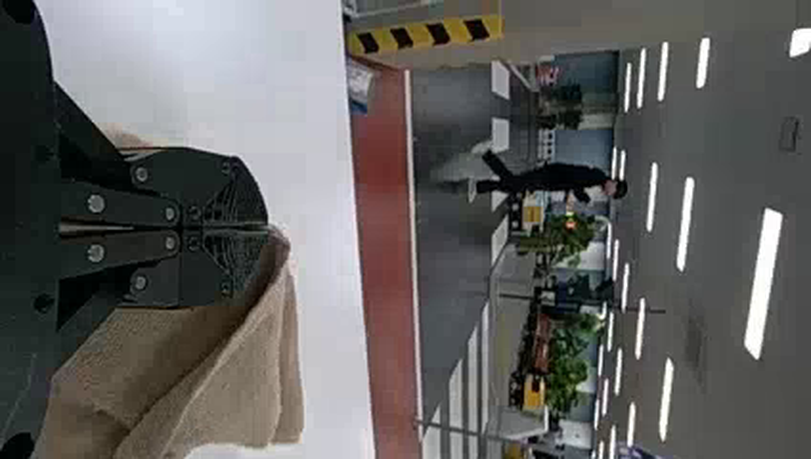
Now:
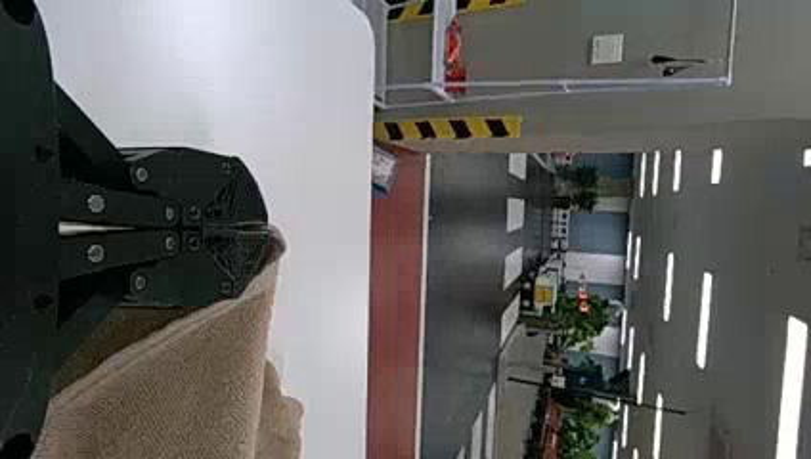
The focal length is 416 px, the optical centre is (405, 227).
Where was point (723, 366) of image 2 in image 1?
[702, 265]
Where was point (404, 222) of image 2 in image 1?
[388, 143]
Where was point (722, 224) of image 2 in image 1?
[705, 128]
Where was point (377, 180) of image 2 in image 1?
[356, 97]
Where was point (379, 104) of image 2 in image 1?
[350, 12]
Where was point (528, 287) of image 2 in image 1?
[516, 209]
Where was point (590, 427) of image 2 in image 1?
[578, 335]
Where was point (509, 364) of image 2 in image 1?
[501, 281]
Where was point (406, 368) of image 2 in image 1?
[401, 287]
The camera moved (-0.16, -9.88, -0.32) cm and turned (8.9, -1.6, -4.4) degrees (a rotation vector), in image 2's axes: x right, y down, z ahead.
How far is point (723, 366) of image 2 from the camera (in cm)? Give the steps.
Match in image 1: (702, 265)
Lens distortion: small
Corrected for the turn = (702, 265) rotated by (-8.9, 1.6, 4.4) degrees = (723, 358)
Disparity in y = 358 - 366 = -8 px, too small to triangulate
Depth ≈ 468.4 cm
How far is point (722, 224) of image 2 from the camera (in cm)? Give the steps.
Match in image 1: (705, 128)
Lens distortion: small
Corrected for the turn = (705, 128) rotated by (-8.9, 1.6, 4.4) degrees = (721, 216)
Disparity in y = 216 - 224 = -8 px, too small to triangulate
Depth ≈ 504.5 cm
